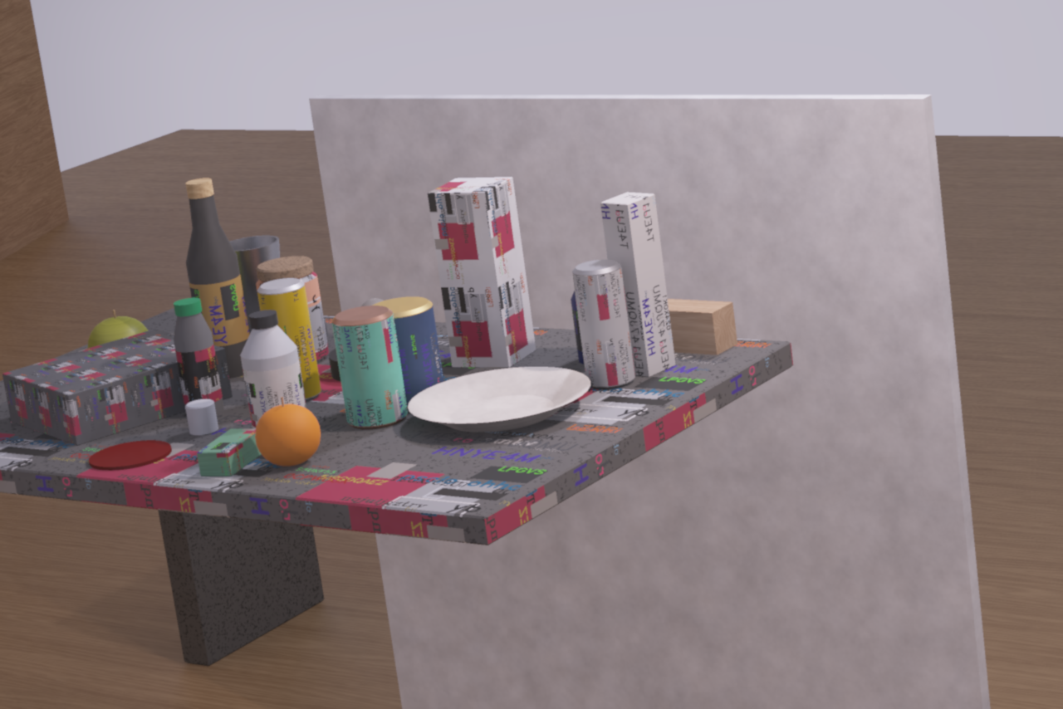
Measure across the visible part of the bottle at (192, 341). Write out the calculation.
Actual span ≈ 11.3 cm
Opposite edges: (186, 299), (202, 398)
Span in the image = √((202 - 186)² + (398 - 299)²) = 100 px
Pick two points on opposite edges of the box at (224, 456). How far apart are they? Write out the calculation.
Actual span ≈ 7.1 cm
Opposite edges: (200, 474), (254, 436)
Span in the image = √((254 - 200)² + (474 - 436)²) = 66 px
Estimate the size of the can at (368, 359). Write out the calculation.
Actual span ≈ 13.2 cm
Opposite edges: (360, 306), (379, 428)
Span in the image = √((379 - 360)² + (428 - 306)²) = 123 px
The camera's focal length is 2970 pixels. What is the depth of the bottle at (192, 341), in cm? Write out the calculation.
Distance from the camera = focal length · actual span / span in the image = 2970 · 11.3 / 100 = 335.6 cm
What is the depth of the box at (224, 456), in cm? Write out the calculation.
Distance from the camera = focal length · actual span / span in the image = 2970 · 7.1 / 66 = 319.5 cm
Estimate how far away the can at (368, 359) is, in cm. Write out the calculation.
Distance from the camera = focal length · actual span / span in the image = 2970 · 13.2 / 123 = 318.7 cm
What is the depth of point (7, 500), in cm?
595.0
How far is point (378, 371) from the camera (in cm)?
316.8
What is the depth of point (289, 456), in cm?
307.1
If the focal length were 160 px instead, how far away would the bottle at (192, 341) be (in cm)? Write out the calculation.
Distance from the camera = focal length · actual span / span in the image = 160 · 11.3 / 100 = 18.1 cm
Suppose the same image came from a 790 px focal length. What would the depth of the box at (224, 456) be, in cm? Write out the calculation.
Distance from the camera = focal length · actual span / span in the image = 790 · 7.1 / 66 = 85.0 cm
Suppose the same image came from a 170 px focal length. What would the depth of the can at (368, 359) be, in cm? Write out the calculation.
Distance from the camera = focal length · actual span / span in the image = 170 · 13.2 / 123 = 18.2 cm
